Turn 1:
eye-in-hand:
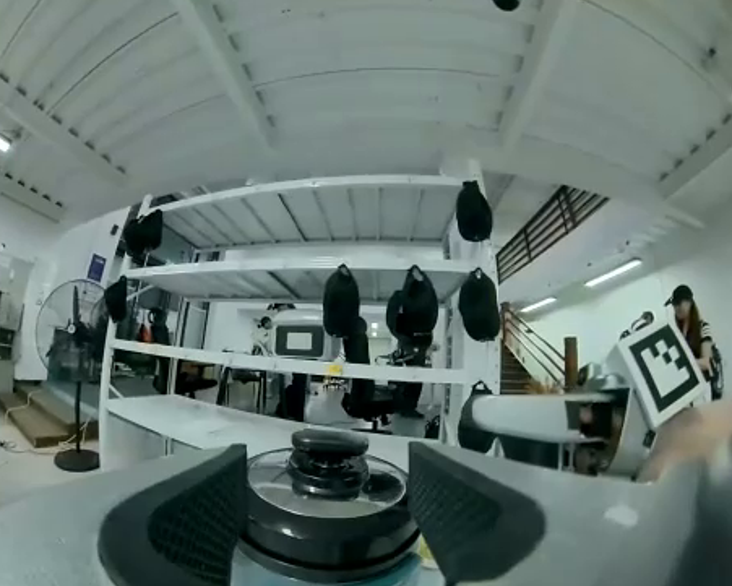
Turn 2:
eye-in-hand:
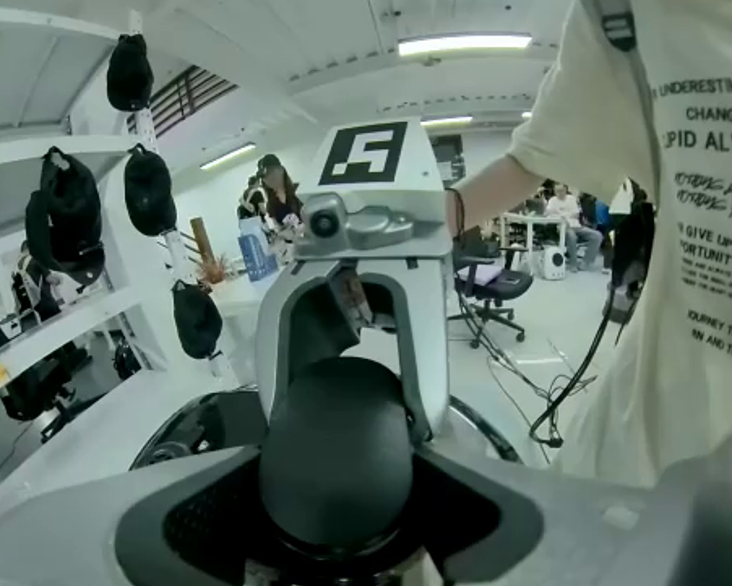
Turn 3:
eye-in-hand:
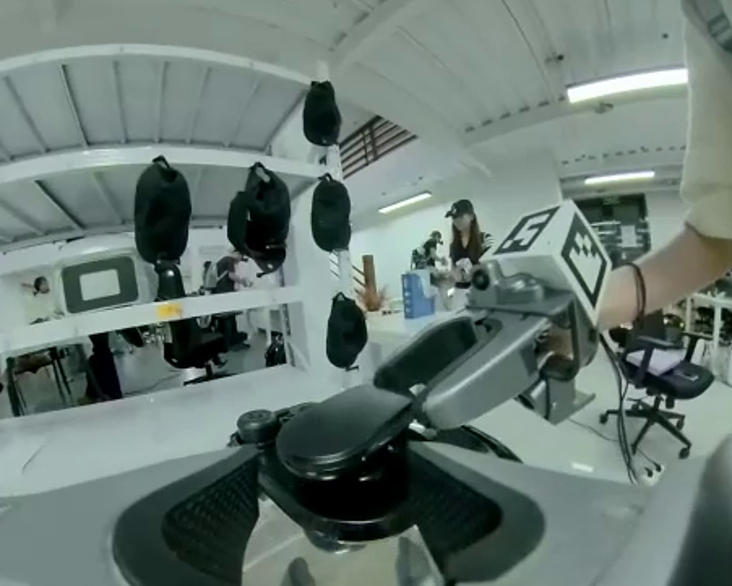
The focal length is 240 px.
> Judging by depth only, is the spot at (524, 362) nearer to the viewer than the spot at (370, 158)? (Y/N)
Y
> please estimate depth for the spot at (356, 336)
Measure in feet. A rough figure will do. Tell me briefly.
The camera depth at the spot at (356, 336) is 3 feet.
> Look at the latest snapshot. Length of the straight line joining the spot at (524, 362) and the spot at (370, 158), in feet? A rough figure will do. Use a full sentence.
Taking depth into account, the spot at (524, 362) and the spot at (370, 158) are 16 feet apart.
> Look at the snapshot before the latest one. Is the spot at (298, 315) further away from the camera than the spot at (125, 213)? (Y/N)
N
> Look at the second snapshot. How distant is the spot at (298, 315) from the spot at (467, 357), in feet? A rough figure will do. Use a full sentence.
The Euclidean distance from the spot at (467, 357) to the spot at (298, 315) measures 6 feet.
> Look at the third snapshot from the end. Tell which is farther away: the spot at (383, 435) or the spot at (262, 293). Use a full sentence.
Of the spot at (383, 435) and the spot at (262, 293), the one sitting further away is the spot at (262, 293).
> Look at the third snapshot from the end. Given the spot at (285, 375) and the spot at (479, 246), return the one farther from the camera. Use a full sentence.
From the camera's viewpoint, the farther of the spot at (285, 375) and the spot at (479, 246) is the spot at (285, 375).
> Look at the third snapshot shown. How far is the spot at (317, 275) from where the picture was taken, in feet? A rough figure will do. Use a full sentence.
From where the picture was taken, the spot at (317, 275) is about 4 feet away.
